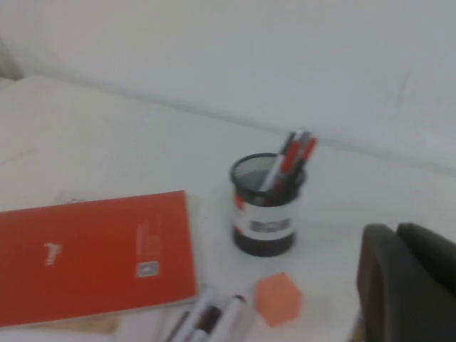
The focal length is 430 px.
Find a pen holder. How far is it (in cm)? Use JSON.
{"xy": [265, 216], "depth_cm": 50.8}
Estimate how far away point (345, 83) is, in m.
0.716
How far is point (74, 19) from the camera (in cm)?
91.9
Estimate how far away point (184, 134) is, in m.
0.846
